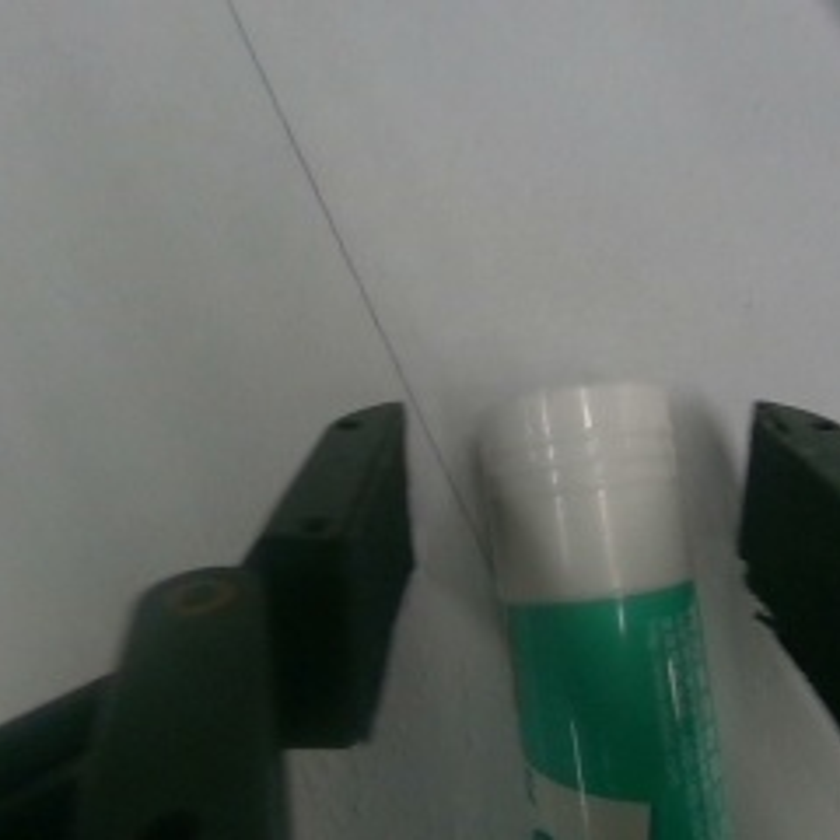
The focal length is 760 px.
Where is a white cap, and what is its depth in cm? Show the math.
Pixel: (575, 446)
Endpoints: (570, 391), (593, 597)
Apparent size = sqrt((593 - 570)^2 + (597 - 391)^2) = 207 px
Real size ≈ 2.3 cm
Depth = focal length * real size / apparent size = 760 * 2.3 / 207 = 8.4 cm
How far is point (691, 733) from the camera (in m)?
0.084
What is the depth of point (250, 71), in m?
0.119
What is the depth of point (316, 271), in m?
0.115
